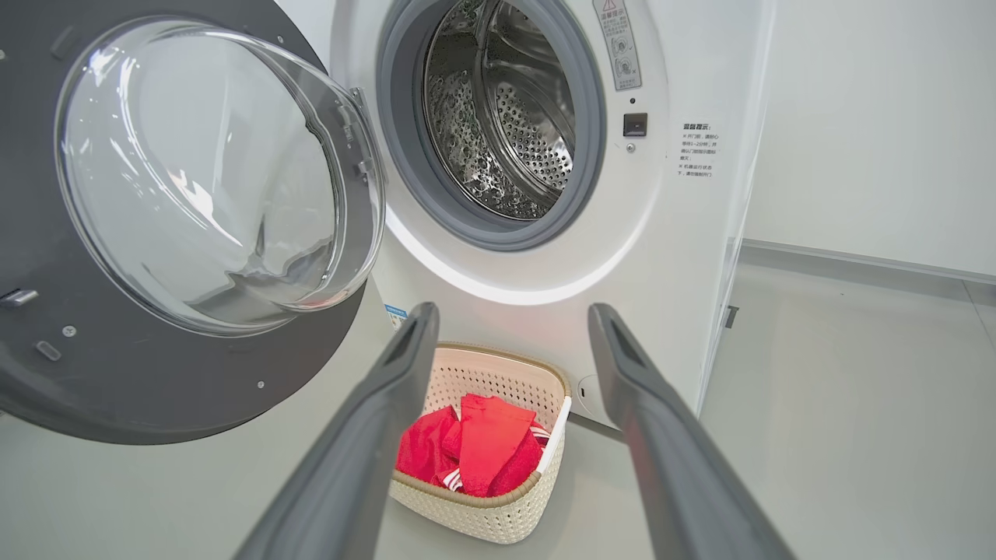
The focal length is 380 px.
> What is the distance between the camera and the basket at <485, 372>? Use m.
around 0.586 m
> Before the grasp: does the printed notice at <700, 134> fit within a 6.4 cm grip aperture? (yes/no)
yes
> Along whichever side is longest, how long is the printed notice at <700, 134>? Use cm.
around 4.3 cm
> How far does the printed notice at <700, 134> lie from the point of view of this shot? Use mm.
around 307 mm
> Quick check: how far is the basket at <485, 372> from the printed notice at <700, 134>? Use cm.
around 41.1 cm
